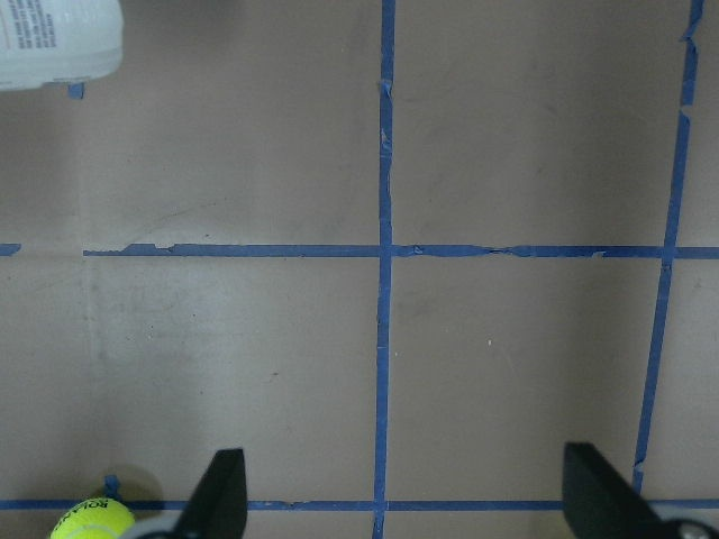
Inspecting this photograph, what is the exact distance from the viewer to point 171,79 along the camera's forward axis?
0.402 meters

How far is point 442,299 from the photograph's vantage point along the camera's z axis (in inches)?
17.36

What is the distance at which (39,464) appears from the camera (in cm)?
46.7

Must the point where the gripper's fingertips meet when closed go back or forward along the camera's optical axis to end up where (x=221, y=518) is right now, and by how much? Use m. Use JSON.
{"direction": "back", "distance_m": 0.038}

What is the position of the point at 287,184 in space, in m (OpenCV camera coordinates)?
(-0.064, -0.066, 0.420)

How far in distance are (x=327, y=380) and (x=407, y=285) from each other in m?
0.109

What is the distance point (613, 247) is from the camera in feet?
1.424

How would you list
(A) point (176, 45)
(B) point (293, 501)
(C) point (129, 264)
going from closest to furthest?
1. (A) point (176, 45)
2. (C) point (129, 264)
3. (B) point (293, 501)

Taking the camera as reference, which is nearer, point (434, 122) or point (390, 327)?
point (434, 122)

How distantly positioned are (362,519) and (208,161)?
34.9 cm

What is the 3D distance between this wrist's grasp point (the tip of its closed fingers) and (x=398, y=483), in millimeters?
346

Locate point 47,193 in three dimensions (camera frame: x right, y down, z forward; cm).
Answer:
(-25.8, -5.9, 41.9)

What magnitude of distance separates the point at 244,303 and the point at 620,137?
13.25 inches

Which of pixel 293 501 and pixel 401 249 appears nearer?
pixel 401 249

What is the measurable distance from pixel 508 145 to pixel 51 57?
1.037 ft

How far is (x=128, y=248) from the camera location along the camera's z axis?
42.9cm

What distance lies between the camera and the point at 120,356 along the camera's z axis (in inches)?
17.62

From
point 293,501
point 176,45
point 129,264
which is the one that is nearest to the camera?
point 176,45

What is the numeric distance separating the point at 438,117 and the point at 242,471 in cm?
33.3

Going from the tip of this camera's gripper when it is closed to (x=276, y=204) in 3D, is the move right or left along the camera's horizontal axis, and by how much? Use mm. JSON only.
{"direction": "left", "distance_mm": 84}

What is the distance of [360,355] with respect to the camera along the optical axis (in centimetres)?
45.0

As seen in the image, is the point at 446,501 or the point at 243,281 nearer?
the point at 243,281

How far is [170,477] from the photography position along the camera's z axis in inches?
18.56

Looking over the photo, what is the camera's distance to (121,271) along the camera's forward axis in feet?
1.419

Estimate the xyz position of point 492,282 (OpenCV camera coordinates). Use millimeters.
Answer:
(107, 14, 438)

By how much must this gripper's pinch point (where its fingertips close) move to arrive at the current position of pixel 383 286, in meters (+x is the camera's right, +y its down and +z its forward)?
(0.004, -0.042, 0.278)

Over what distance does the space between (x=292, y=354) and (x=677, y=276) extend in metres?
0.335
